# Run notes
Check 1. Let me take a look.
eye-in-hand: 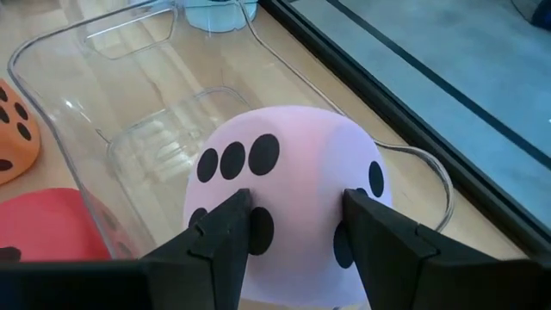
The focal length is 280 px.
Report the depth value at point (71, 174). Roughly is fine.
It's roughly 0.25 m from the lens.
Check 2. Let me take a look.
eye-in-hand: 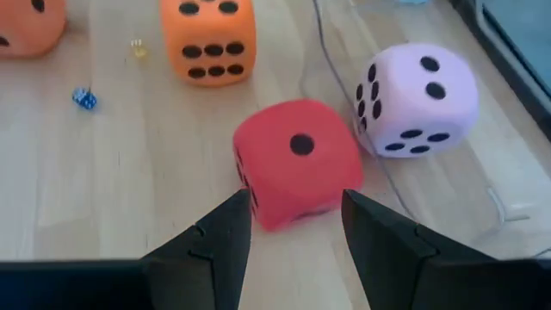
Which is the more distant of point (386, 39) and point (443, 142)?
Point (386, 39) is further away.
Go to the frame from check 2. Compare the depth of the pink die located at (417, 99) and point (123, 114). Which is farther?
Point (123, 114) is more distant.
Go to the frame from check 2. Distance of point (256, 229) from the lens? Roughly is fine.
That's 0.24 m.
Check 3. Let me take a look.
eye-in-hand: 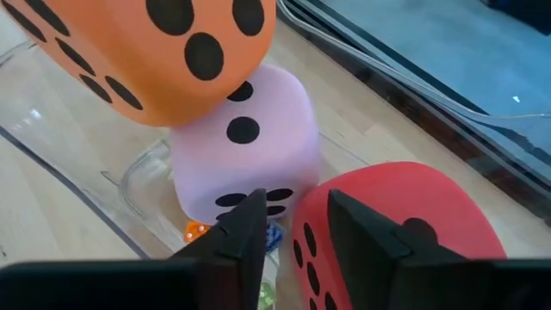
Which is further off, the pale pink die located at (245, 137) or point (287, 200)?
That's point (287, 200).
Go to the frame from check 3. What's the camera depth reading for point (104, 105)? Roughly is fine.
I'd say 0.24 m.
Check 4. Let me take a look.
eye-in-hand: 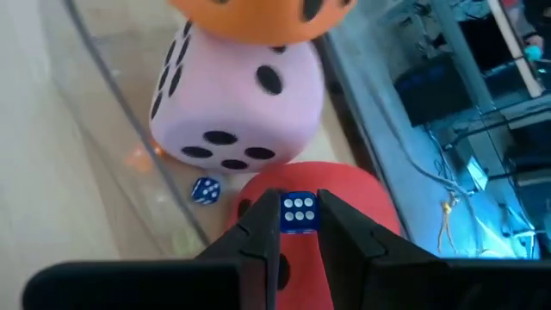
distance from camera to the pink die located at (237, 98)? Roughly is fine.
About 0.13 m.
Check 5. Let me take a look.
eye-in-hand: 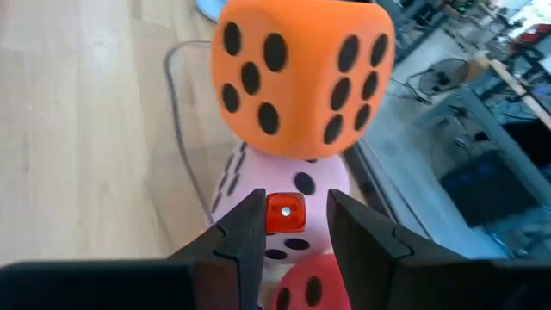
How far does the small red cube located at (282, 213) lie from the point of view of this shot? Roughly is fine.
0.10 m or so.
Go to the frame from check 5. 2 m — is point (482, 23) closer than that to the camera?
nope
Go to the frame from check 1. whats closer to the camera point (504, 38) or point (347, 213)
point (347, 213)
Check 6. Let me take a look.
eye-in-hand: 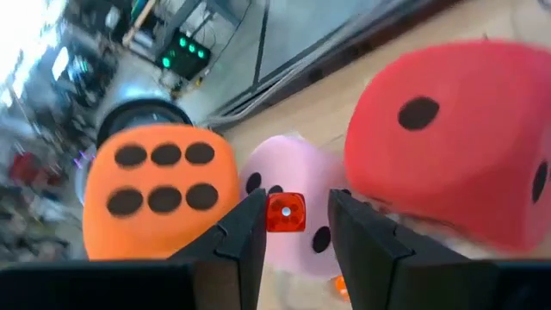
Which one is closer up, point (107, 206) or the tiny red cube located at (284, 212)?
Looks like the tiny red cube located at (284, 212).
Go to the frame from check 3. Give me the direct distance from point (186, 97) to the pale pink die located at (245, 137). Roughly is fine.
The distance is about 0.04 m.
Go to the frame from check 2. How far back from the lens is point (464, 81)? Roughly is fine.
That's 0.22 m.
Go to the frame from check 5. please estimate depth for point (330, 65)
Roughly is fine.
Roughly 0.12 m from the viewpoint.
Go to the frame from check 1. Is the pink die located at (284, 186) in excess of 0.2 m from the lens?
nope
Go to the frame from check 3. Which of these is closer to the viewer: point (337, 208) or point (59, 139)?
Point (337, 208) is nearer the lens.
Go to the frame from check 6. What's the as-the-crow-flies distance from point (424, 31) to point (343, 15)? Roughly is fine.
Close to 1.62 m.
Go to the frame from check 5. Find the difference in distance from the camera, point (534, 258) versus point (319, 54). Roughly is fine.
About 1.96 m further away.
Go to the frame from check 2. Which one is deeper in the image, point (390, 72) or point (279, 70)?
The more distant is point (279, 70).
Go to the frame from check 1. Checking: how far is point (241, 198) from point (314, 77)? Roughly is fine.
The distance is about 0.27 m.
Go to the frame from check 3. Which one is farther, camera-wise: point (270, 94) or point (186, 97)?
Probably point (270, 94).
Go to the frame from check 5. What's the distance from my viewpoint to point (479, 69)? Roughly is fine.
I'd say 2.73 m.
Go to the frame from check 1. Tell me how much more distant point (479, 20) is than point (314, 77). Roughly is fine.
It's 1.47 m deeper.
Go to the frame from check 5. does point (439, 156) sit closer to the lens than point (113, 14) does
nope
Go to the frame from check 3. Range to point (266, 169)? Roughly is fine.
Somewhere near 0.14 m.
